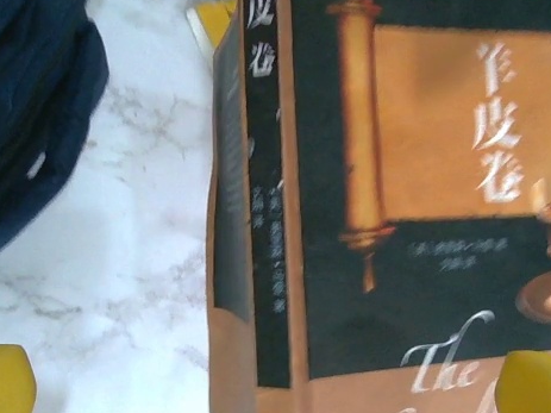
Question: i need the depth for the spot at (106, 2)
Answer: approximately 34.3 centimeters

Question: i need the depth for the spot at (371, 266)
Answer: approximately 13.3 centimeters

Question: i need the depth for the spot at (514, 214)
Answer: approximately 14.7 centimeters

Question: i need the depth for the spot at (401, 145)
Answer: approximately 13.9 centimeters

